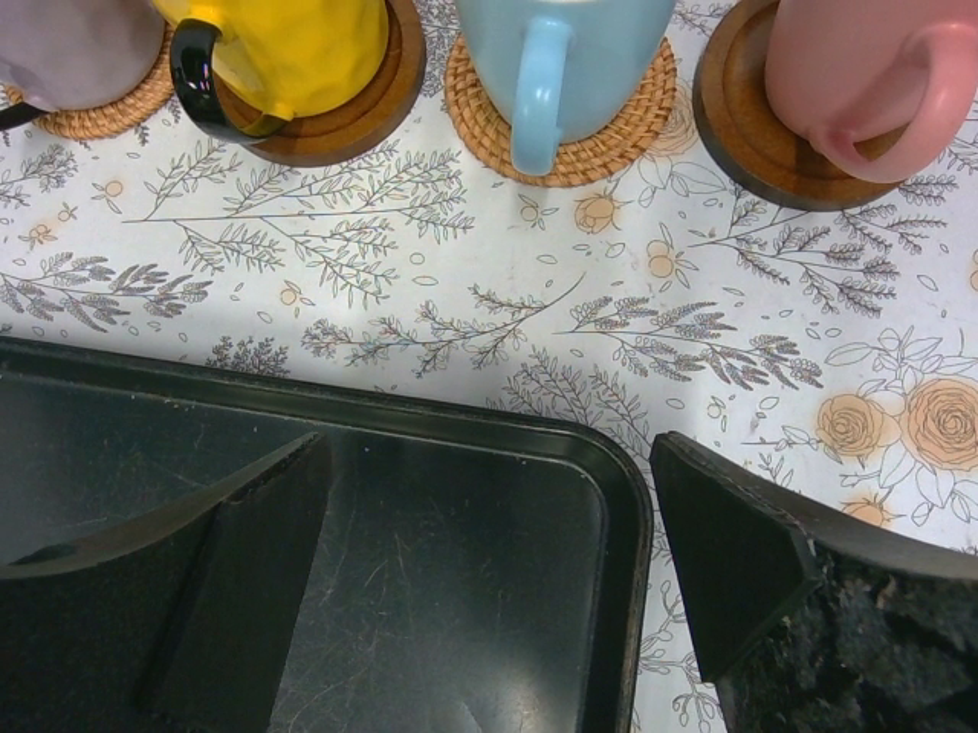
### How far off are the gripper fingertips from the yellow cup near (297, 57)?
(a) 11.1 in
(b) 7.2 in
b

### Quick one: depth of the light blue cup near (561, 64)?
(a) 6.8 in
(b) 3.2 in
a

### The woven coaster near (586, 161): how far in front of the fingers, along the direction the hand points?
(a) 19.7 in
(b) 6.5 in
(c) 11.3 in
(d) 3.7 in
b

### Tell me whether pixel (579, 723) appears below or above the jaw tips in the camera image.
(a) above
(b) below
b

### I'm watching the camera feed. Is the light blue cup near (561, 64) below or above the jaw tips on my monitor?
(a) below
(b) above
b

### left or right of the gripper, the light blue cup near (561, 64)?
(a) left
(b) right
b

